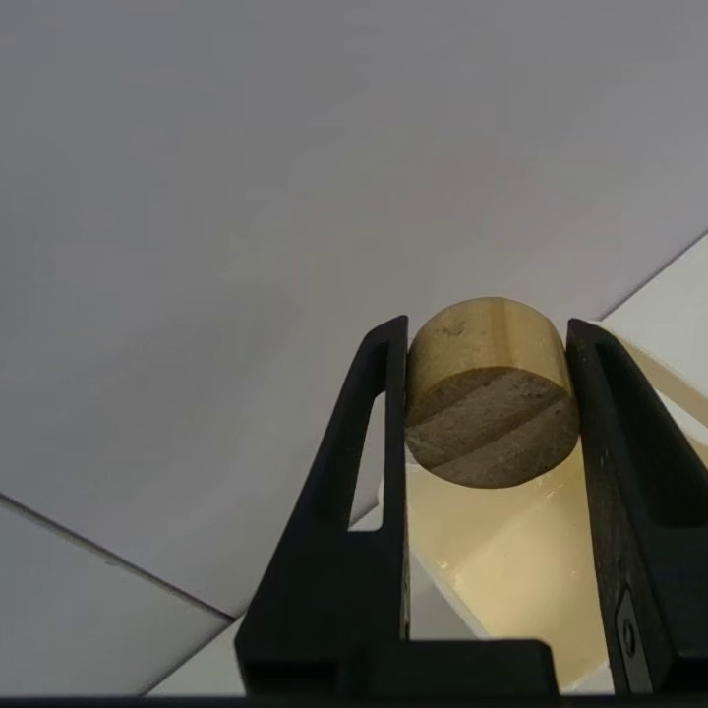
In the real world, how wide is the wooden round near [493, 404] in centimetres? Answer: 2.9
